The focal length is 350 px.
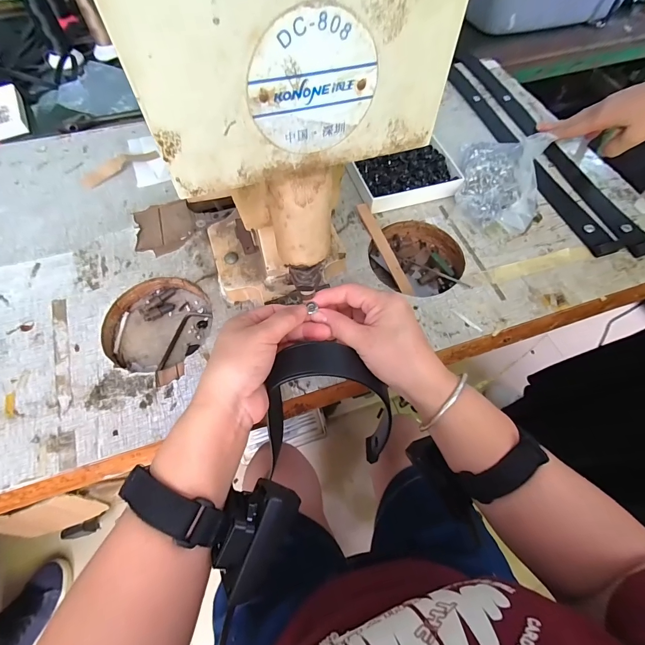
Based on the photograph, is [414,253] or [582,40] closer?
[414,253]

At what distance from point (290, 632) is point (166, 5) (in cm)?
50.6

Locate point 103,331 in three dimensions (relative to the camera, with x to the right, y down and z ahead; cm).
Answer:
(-23.4, 1.0, 36.9)

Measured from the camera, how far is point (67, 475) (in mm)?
303

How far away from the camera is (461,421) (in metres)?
0.26

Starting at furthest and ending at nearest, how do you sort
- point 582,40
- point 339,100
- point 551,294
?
1. point 582,40
2. point 551,294
3. point 339,100

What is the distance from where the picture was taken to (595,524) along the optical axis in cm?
24.1

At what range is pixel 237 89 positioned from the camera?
0.405 feet

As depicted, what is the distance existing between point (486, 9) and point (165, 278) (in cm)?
80.9

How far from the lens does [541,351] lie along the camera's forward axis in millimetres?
1231

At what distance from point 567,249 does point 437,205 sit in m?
0.17

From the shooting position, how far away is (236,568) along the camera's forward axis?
0.23 metres

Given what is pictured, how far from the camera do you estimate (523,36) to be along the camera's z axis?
0.74 metres

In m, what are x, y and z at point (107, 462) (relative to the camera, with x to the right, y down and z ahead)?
(-0.194, 0.127, 0.311)

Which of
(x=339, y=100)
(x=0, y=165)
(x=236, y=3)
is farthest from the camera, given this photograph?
(x=0, y=165)

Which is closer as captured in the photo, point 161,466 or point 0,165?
point 161,466

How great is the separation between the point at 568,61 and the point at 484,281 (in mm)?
655

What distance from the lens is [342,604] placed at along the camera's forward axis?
0.39m

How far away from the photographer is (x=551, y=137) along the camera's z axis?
449 millimetres

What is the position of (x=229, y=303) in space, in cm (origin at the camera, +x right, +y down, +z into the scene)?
(-10.4, -2.2, 38.7)

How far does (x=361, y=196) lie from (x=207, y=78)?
376mm

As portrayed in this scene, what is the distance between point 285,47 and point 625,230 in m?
0.51

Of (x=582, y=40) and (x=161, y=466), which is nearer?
(x=161, y=466)
